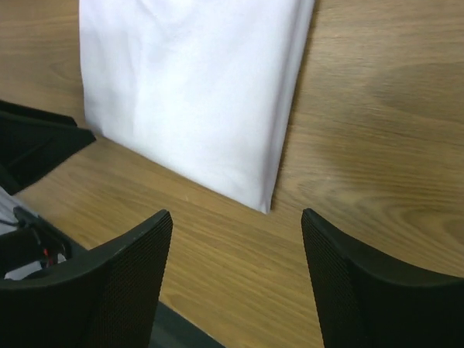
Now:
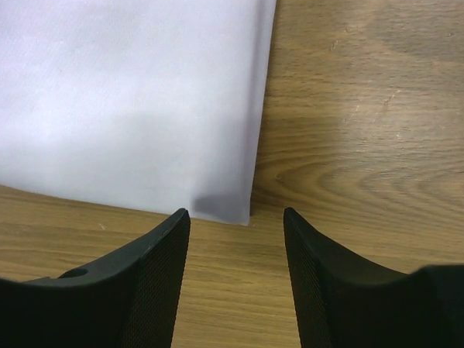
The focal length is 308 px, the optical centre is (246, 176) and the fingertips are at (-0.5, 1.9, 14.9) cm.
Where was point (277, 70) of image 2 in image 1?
[305, 108]
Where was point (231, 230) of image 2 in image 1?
[262, 220]
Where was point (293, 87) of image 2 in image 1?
[314, 121]
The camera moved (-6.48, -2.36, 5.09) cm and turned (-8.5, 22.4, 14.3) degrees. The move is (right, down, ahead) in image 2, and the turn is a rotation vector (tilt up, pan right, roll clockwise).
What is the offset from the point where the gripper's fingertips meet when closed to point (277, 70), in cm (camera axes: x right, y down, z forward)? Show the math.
Match in image 1: (305, 108)
Lens distortion: small
With the camera's turn undone = (305, 108) rotated by (8.5, -22.4, -14.3) degrees = (158, 59)
Shift in x = 158 − 277 = -119 px
Pixels from centre = 158 − 246 = -88 px
Depth = (focal length × move right − pixels from centre × move ahead) ÷ shift = (308 × (-6.48) − (-88) × 5.09) ÷ (-119) = (-1995.84 − (-447.92)) ÷ (-119) = -1547.92 ÷ (-119) = 13.0 cm
Right of the camera = (x − centre x) × depth ÷ focal length = (277 − 246) × 13.0 ÷ 308 = 1.3 cm
Down from the camera = (y − centre y) × depth ÷ focal length = (70 − 176) × 13.0 ÷ 308 = -4.5 cm
From the fingertips = (right, down, depth) − fingertips = (1.3, -4.5, 13.0) − (-0.5, 1.9, 14.9) = (1.8, -6.4, -1.9) cm
Between the fingers? no
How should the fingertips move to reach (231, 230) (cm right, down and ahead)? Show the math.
Match in image 1: (262, 220)
Lens distortion: small
With the camera's turn undone = (262, 220) rotated by (8.5, -22.4, -14.3) degrees = (144, 185)
Shift in x = 144 − 231 = -87 px
Pixels from centre = 144 − 246 = -102 px
Depth = (focal length × move right − pixels from centre × move ahead) ÷ shift = (308 × (-6.48) − (-102) × 5.09) ÷ (-87) = (-1995.84 − (-519.18)) ÷ (-87) = -1476.66 ÷ (-87) = 17.0 cm
Right of the camera = (x − centre x) × depth ÷ focal length = (231 − 246) × 17.0 ÷ 308 = -0.8 cm
Down from the camera = (y − centre y) × depth ÷ focal length = (230 − 176) × 17.0 ÷ 308 = 3.0 cm
From the fingertips = (right, down, depth) − fingertips = (-0.8, 3.0, 17.0) − (-0.5, 1.9, 14.9) = (-0.3, 1.1, 2.1) cm
Between the fingers? no
